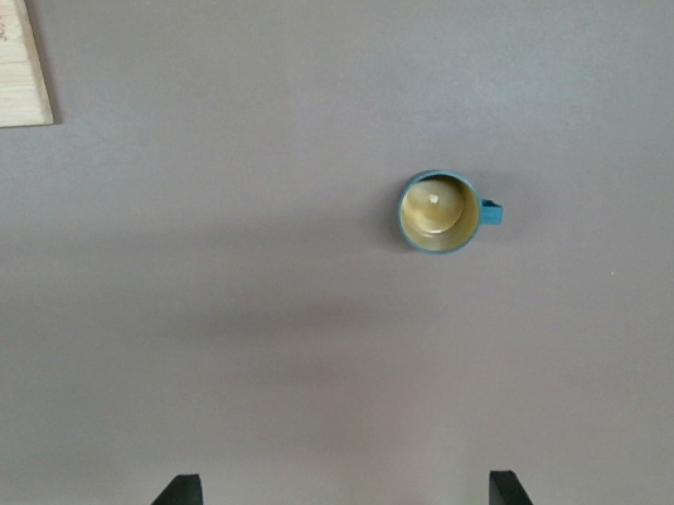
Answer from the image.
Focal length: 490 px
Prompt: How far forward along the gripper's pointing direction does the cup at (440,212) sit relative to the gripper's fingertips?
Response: 42 cm more.

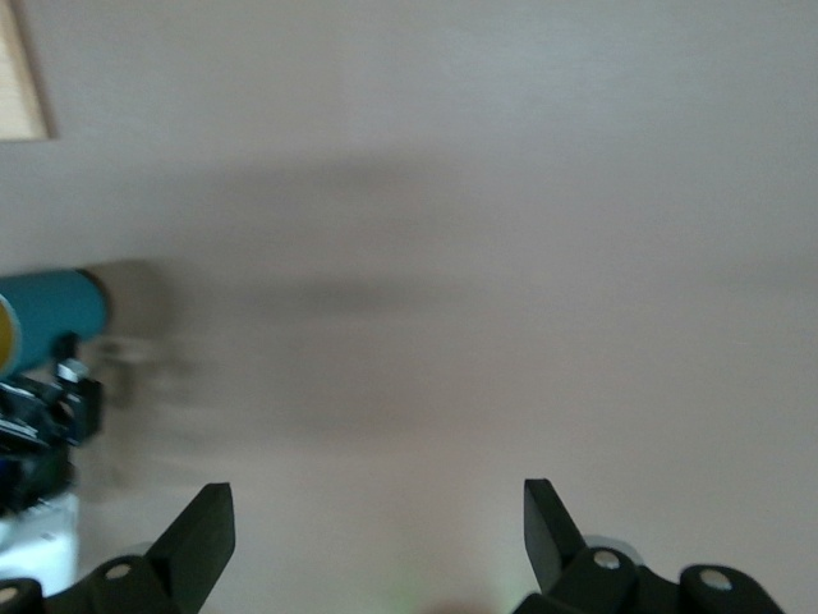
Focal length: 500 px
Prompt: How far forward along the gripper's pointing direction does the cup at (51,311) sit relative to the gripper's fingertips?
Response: 26 cm more.

